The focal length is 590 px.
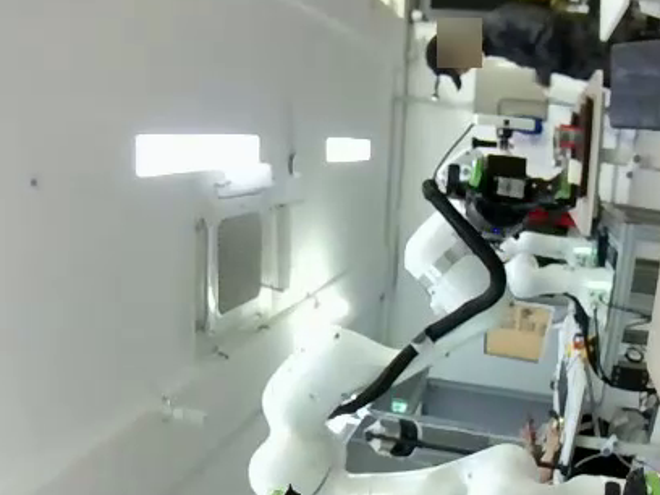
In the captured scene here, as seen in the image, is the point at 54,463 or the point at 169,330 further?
the point at 169,330

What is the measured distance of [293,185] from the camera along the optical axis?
3.807m

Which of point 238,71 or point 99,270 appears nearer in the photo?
point 99,270

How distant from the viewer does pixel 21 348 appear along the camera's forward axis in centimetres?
177.9

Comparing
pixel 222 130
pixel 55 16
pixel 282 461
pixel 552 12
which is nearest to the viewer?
pixel 282 461

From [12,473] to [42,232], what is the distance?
0.834 meters

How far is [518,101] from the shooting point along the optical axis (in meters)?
5.697

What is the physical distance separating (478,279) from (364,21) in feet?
15.086

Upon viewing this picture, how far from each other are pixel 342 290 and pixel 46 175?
318.3 cm

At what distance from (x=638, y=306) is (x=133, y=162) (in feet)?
6.643

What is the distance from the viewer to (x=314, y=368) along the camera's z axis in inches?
31.40

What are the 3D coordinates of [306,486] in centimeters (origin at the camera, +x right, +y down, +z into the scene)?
(-3.5, 33.9, 79.3)

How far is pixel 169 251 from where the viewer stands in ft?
8.488

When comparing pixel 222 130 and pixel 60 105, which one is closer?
pixel 60 105

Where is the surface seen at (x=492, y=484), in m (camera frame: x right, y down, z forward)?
(0.215, 0.309, 0.713)

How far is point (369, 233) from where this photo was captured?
5.425 meters

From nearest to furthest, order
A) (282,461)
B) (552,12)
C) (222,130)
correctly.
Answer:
1. (282,461)
2. (552,12)
3. (222,130)

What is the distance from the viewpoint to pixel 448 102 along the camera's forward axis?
6.032 m

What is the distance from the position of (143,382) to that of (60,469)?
0.588 meters

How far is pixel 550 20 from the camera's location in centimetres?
204.4

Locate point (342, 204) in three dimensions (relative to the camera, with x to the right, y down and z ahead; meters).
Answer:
(0.095, -0.343, 4.675)

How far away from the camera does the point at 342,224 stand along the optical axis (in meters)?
4.704

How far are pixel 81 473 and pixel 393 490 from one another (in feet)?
5.709
